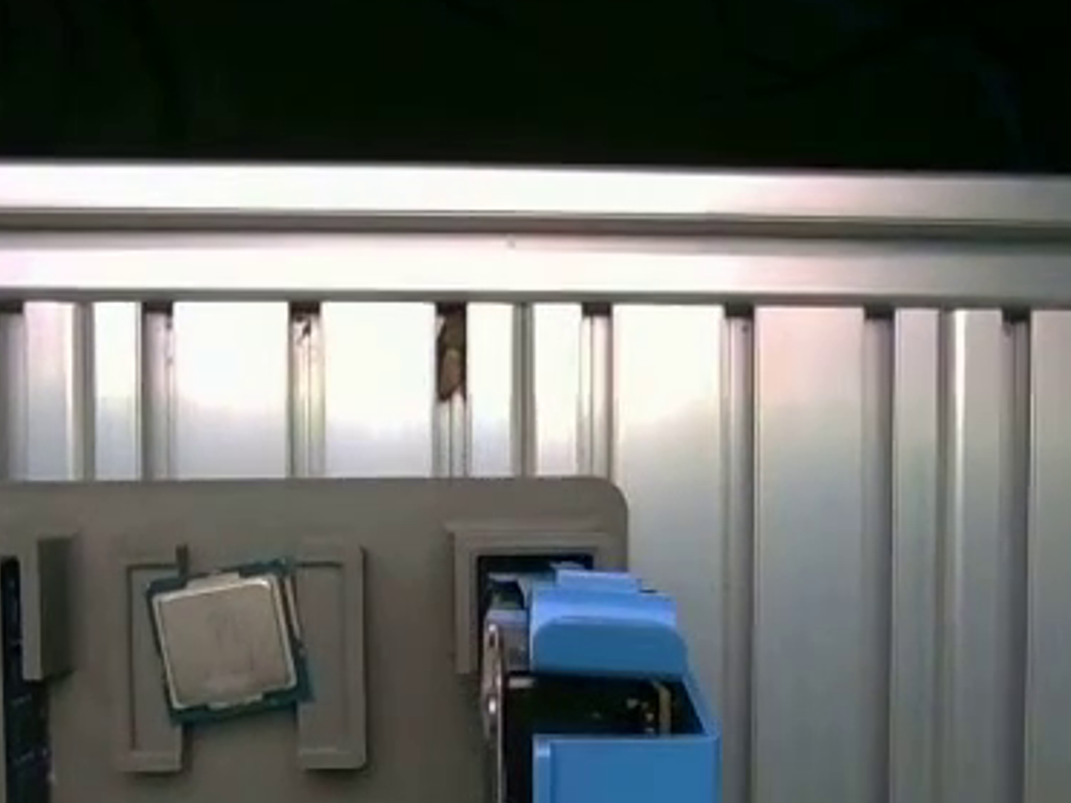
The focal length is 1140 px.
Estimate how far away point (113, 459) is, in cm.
30.8
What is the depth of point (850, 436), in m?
0.321
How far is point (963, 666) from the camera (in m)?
0.324
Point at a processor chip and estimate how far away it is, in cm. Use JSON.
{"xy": [231, 646], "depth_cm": 29.2}
